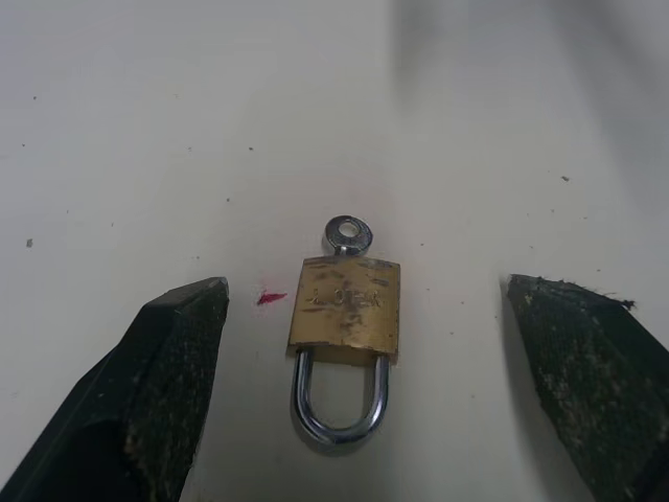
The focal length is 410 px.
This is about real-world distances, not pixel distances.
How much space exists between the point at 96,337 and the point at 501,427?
0.097 meters

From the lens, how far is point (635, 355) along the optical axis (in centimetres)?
6.3

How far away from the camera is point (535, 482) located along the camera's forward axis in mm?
84

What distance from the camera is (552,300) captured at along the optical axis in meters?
0.083

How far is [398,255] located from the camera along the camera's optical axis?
0.374ft

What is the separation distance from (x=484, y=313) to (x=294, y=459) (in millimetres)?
57

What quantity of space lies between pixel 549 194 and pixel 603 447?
0.262ft

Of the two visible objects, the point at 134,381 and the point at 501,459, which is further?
the point at 501,459

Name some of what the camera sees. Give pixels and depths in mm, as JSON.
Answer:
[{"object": "padlock", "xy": [347, 315], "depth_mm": 93}]

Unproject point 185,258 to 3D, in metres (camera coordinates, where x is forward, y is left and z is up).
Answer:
(0.114, 0.041, -0.001)

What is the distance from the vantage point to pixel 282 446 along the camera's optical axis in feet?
0.288

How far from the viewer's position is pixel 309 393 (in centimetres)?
9.4

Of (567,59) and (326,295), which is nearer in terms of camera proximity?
(326,295)

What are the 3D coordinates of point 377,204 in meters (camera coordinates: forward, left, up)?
(0.123, -0.013, 0.015)

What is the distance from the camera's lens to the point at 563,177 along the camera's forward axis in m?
0.129

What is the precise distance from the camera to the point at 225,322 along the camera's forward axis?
0.339 ft

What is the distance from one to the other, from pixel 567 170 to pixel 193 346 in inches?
4.78

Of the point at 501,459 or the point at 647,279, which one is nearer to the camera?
the point at 501,459
